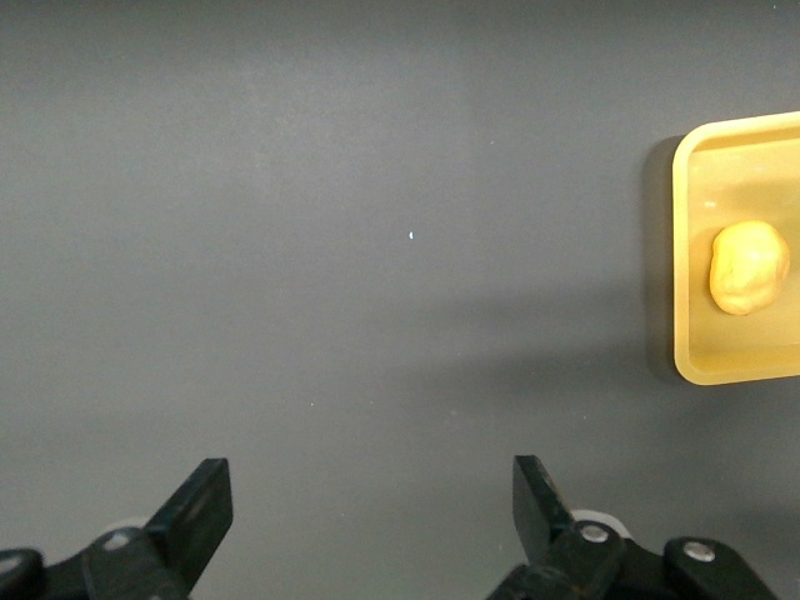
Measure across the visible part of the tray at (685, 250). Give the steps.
True span ≈ 26.5 cm
Edge pixels: (735, 120), (735, 381)
Span in the image = 381 − 120 = 261 px
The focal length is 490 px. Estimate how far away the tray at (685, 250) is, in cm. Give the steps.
Depth = focal length × true span ÷ span in the image = 490 × 26.5 ÷ 261 = 49.8 cm
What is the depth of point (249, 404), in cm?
54.9
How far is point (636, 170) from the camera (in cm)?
48.9
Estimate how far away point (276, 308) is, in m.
0.525
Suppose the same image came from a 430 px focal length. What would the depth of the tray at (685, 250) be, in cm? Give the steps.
Depth = focal length × true span ÷ span in the image = 430 × 26.5 ÷ 261 = 43.7 cm
